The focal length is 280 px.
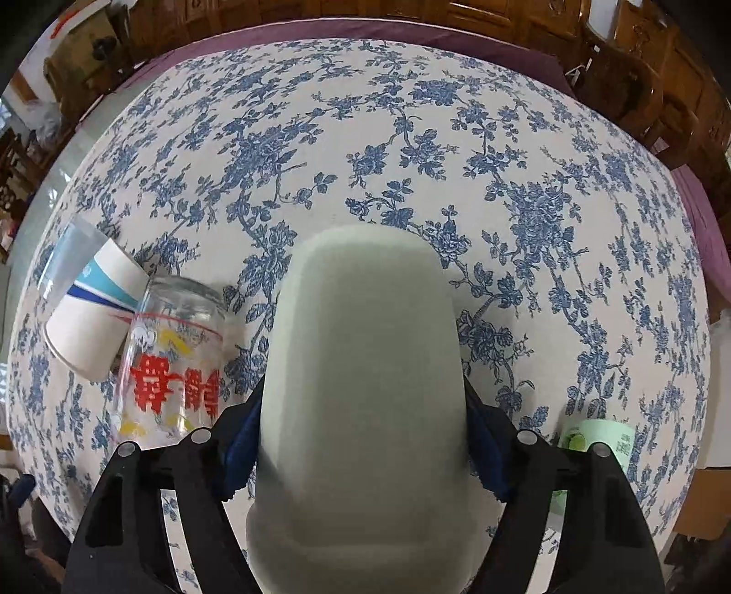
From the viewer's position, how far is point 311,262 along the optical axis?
0.313ft

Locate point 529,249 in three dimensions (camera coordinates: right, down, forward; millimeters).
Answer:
(114, -40, 167)

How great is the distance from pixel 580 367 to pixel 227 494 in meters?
0.202

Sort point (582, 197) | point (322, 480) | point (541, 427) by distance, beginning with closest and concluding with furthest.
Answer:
point (322, 480) → point (541, 427) → point (582, 197)

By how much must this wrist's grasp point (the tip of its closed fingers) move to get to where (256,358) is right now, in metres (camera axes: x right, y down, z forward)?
(-0.063, -0.007, 0.024)

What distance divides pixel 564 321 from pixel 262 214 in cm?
21.9

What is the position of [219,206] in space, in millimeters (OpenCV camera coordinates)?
(-111, -78, 186)

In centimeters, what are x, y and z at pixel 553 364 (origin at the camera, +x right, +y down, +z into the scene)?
(11.9, 3.5, 14.5)

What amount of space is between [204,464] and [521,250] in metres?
0.203

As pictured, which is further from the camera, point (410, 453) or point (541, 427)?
point (541, 427)

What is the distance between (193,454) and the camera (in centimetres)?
6.2

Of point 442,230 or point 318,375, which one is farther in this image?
point 442,230

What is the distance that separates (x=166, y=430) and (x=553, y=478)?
0.144m

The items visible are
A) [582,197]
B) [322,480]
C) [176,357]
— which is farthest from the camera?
[582,197]

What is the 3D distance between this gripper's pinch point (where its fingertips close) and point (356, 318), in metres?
0.054

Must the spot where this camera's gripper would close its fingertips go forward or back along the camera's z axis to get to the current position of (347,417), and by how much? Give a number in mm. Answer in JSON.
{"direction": "back", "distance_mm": 52}

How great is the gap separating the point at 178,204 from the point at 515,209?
27.0cm

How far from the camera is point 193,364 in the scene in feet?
0.371

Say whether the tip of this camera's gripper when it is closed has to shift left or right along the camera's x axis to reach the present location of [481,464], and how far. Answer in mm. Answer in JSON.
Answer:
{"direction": "right", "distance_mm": 36}

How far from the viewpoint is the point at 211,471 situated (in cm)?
6.1

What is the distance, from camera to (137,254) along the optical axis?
0.179 meters

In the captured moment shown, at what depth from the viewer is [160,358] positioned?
3.98 inches

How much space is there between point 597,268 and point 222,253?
0.279m

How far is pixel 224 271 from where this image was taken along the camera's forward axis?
0.170 meters

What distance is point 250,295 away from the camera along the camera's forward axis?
164 mm

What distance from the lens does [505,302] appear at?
0.517ft

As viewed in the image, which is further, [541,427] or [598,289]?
[598,289]
